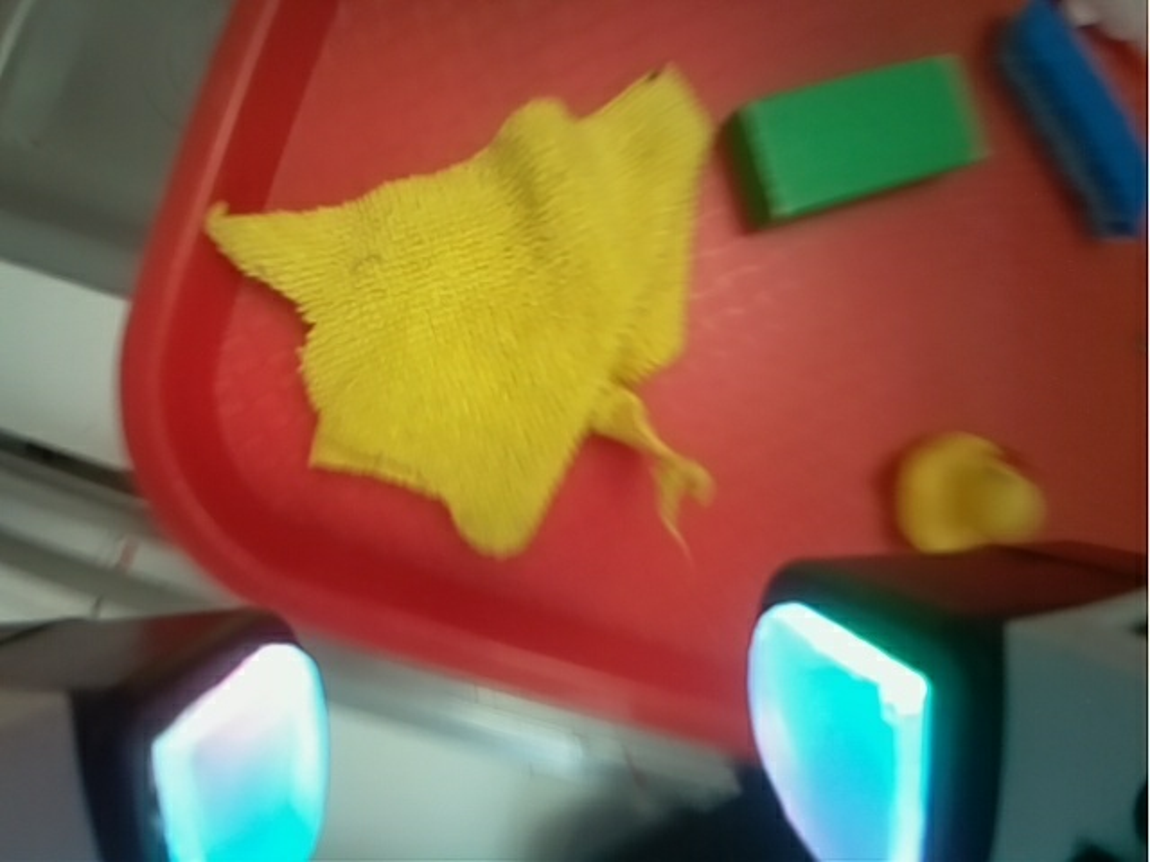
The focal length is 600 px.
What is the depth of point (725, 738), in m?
0.15
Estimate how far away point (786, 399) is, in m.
0.15
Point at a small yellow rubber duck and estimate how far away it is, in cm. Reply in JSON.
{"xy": [967, 491], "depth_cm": 13.9}
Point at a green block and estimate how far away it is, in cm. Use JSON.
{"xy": [859, 140], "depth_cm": 13.4}
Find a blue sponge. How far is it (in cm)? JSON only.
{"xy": [1079, 110], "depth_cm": 14.1}
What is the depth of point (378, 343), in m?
0.13
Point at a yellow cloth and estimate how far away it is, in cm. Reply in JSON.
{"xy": [478, 333], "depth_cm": 12.3}
